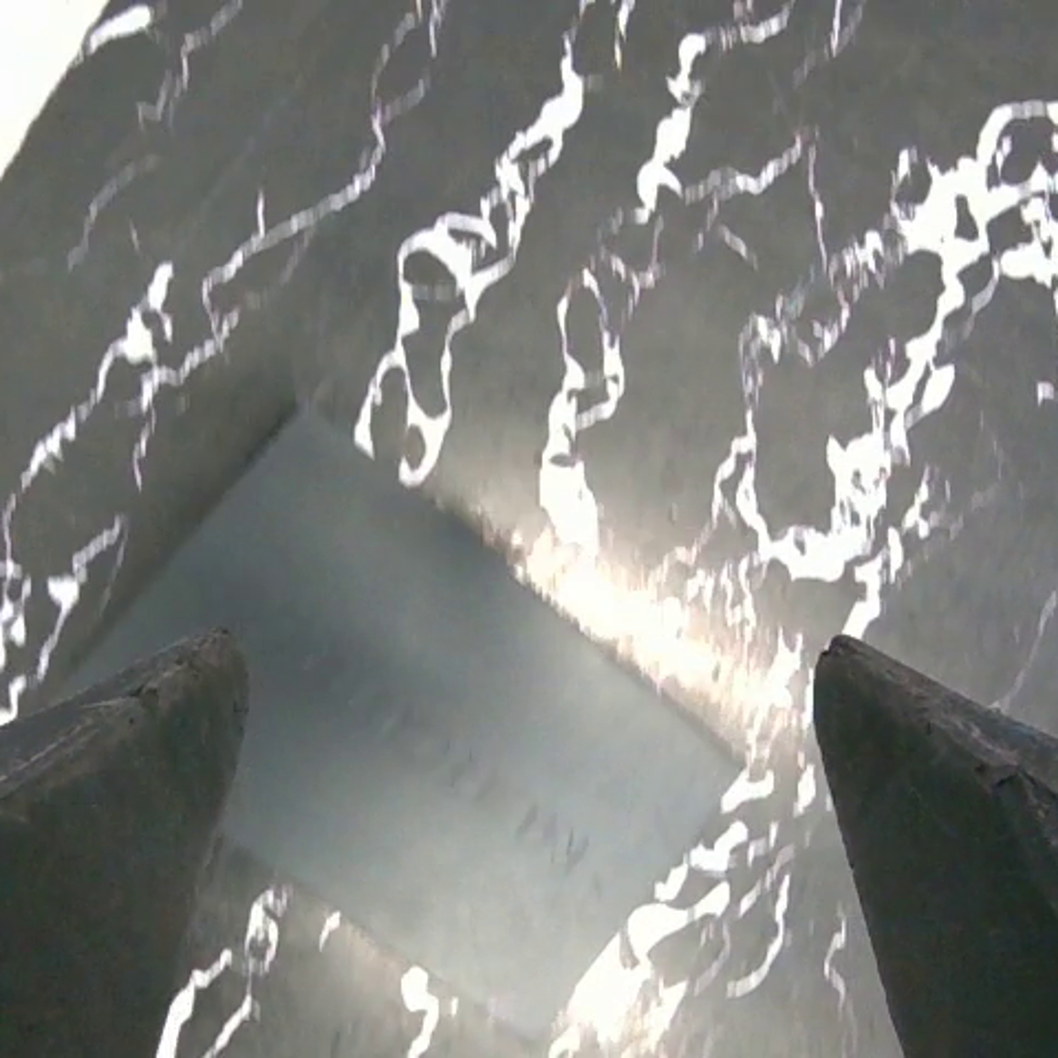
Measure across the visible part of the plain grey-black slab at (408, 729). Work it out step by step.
True size ~ 17.1 cm
Edge pixels: (181, 551), (635, 907)
Size in pixels = sqrt((635 - 181)**2 + (907 - 551)**2) = 577 px
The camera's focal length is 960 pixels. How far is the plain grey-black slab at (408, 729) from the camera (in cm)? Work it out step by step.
Distance from the camera = focal length * true size / size in pixels = 960 * 17.1 / 577 = 28.5 cm
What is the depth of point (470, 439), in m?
0.276
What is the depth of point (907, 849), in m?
0.112
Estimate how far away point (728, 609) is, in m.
0.294
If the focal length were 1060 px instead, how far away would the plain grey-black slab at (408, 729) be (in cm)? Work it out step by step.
Distance from the camera = focal length * true size / size in pixels = 1060 * 17.1 / 577 = 31.4 cm
